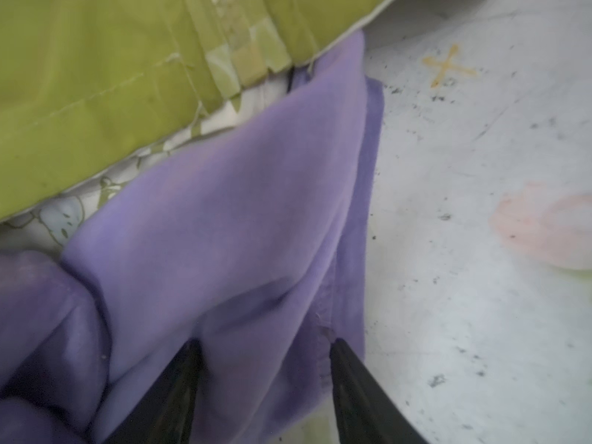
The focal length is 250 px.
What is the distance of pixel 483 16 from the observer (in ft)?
0.48

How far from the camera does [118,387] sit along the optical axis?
0.308 ft

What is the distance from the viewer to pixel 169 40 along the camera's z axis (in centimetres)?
6.0

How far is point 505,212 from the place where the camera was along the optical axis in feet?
0.42

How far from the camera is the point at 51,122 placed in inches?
2.40

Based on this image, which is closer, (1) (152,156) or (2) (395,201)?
(1) (152,156)

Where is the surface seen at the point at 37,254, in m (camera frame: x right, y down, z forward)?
(-0.096, 0.011, 0.082)

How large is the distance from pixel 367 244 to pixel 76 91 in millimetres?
131

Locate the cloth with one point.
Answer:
[227,211]

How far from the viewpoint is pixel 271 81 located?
0.220 feet

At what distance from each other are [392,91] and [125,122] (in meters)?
0.14

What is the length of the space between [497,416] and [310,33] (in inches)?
5.90

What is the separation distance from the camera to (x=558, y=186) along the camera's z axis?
0.411 feet

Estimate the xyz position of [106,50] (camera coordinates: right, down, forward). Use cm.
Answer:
(-5.0, -4.3, 5.9)

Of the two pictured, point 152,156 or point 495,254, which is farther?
point 495,254

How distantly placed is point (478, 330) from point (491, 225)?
0.147 feet

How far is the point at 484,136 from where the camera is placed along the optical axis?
0.443 ft

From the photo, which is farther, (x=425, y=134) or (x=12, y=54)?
(x=425, y=134)
